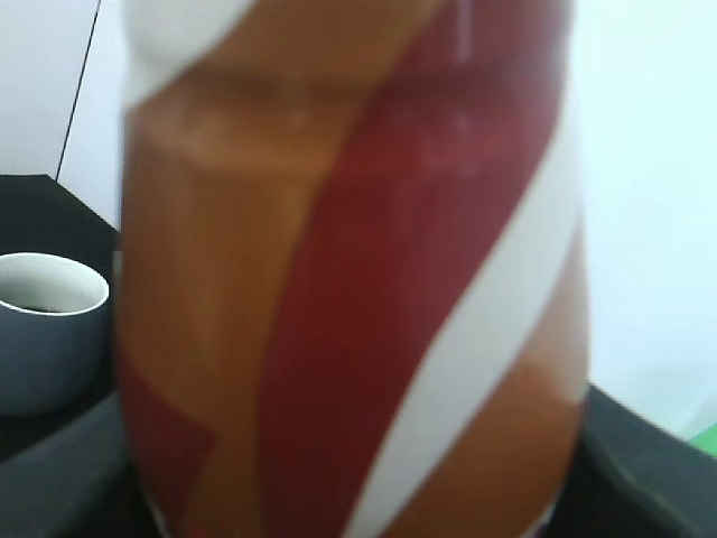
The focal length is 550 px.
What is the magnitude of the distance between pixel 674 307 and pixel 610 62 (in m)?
0.184

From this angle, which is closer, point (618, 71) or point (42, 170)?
point (618, 71)

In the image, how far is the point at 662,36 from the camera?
375 millimetres

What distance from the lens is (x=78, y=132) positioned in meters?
0.592

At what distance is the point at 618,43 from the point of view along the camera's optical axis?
0.383 m

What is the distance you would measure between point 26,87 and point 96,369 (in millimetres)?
335

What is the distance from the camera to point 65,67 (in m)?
0.556

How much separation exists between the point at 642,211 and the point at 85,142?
54.2 cm

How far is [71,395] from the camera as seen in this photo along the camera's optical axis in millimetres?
359

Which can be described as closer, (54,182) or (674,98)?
(674,98)

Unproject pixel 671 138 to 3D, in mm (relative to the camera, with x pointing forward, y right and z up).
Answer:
(386, 216, 77)

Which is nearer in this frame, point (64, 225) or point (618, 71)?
point (618, 71)

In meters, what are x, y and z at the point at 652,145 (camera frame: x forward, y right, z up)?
(0.391, 0.206, 0.073)

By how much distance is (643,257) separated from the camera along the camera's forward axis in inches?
16.01

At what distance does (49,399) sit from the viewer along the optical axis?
0.349 metres

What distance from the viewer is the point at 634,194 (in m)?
0.400

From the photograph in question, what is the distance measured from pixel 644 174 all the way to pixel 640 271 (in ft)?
0.235

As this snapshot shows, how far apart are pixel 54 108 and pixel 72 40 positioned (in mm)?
74

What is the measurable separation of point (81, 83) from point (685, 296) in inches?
23.06

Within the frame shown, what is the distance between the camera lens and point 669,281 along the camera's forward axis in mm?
406

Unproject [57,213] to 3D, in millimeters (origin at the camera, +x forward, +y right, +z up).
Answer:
(568, -311, 36)
